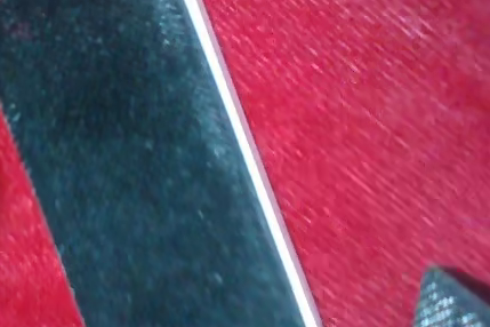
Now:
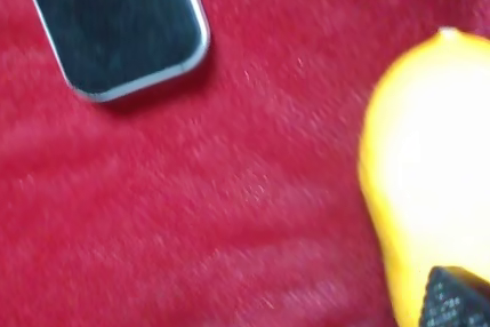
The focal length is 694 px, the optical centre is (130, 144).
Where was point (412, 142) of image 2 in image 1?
out of view
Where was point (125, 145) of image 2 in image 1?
out of view
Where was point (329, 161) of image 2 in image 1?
out of view
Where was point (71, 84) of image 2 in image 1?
out of view
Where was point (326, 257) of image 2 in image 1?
out of view
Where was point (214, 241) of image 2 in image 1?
out of view
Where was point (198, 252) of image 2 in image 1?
out of view
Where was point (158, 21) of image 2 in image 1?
out of view
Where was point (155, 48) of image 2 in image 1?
out of view
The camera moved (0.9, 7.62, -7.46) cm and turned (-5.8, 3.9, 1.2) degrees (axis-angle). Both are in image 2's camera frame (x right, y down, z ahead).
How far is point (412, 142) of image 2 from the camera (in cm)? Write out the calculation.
In image 1: out of view, so can't triangulate
Estimated depth ≈ 23.8 cm
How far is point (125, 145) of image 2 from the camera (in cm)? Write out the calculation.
In image 1: out of view, so can't triangulate
Estimated depth ≈ 29.6 cm
